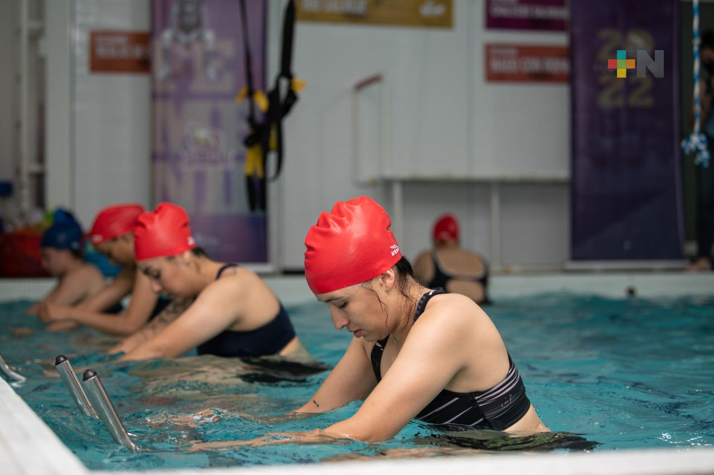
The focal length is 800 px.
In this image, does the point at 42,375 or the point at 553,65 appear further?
the point at 553,65

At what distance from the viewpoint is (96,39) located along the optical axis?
8938 mm

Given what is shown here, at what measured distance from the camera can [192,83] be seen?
835 centimetres

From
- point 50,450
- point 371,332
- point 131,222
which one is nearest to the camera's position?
point 50,450

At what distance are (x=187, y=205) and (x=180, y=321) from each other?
4.80 metres

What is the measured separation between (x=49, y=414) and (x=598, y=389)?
244cm

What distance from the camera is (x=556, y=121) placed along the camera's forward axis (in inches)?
390

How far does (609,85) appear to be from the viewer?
28.0 feet

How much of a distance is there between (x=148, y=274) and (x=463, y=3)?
273 inches

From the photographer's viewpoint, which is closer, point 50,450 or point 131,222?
point 50,450

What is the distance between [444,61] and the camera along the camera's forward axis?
31.6 ft

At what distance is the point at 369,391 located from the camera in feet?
8.77

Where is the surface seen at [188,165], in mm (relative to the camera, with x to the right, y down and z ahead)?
(-1773, -759, 8406)

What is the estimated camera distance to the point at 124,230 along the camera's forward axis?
4.79 metres

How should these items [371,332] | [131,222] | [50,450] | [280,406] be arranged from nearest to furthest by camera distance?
[50,450]
[371,332]
[280,406]
[131,222]

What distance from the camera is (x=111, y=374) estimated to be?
3811mm

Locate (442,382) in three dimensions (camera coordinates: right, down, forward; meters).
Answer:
(0.23, 0.39, 2.13)

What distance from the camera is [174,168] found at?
27.6ft

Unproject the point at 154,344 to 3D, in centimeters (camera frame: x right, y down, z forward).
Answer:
(-95, 50, 372)

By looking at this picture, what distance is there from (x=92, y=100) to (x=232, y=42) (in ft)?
6.15

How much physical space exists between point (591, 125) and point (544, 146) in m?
1.37

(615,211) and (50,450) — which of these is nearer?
(50,450)

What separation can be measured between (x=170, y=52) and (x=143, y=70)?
0.84 m
